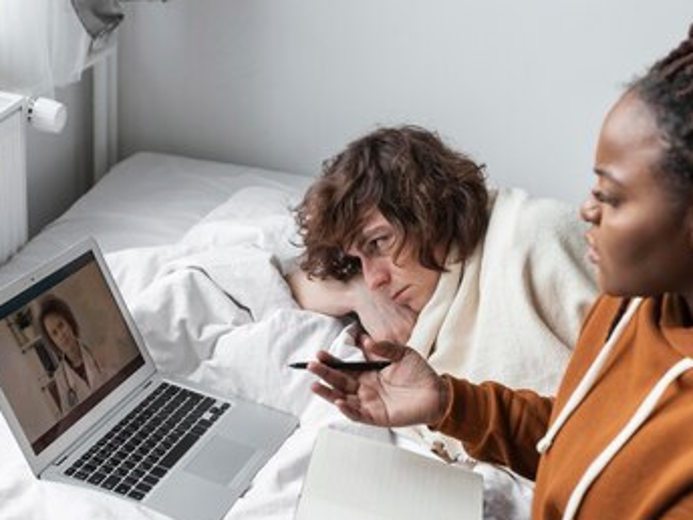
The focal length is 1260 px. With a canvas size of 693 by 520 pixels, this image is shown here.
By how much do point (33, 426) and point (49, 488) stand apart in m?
0.08

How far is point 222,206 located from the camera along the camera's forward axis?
218 centimetres

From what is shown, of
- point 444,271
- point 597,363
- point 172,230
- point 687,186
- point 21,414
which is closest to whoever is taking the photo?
point 687,186

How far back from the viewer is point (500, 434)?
4.48 feet

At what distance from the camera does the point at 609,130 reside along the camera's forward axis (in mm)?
1035

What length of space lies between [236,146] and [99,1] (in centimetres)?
52

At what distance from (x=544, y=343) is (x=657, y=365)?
0.56 metres

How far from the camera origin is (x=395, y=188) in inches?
72.5

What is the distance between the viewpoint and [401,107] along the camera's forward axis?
2.39 meters

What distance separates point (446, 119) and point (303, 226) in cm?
55

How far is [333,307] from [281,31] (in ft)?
2.45

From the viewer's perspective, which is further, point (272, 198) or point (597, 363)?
point (272, 198)

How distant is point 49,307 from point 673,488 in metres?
0.84

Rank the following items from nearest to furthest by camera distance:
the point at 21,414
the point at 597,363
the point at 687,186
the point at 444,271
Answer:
the point at 687,186
the point at 597,363
the point at 21,414
the point at 444,271

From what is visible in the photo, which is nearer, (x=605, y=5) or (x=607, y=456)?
(x=607, y=456)

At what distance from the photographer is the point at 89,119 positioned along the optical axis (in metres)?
2.44

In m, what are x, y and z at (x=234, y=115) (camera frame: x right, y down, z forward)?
(-0.22, -0.28, 2.49)

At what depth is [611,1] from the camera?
2.19 metres

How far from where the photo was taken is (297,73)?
7.92 ft

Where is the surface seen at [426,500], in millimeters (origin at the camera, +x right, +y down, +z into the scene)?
(83, 251, 1303)

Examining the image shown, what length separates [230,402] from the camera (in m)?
1.66

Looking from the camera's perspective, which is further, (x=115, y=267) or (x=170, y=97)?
(x=170, y=97)

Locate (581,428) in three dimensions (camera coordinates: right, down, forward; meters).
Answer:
(0.22, 0.16, 1.17)
